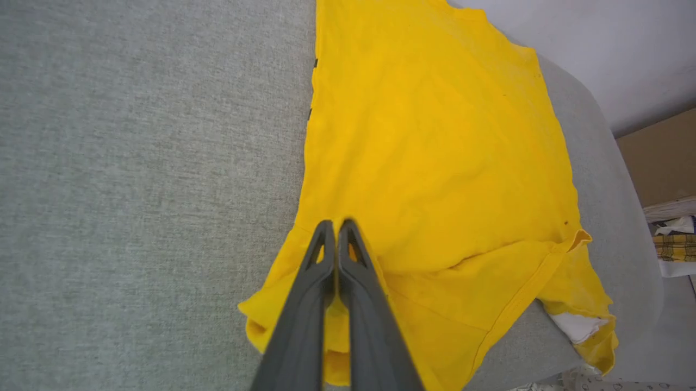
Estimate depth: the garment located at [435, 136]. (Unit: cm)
22.3 centimetres
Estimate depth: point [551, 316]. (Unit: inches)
10.0 inches
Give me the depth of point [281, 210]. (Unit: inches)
6.4 inches
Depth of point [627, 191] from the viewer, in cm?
39.9 centimetres
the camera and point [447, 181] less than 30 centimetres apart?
Yes
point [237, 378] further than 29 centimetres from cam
No
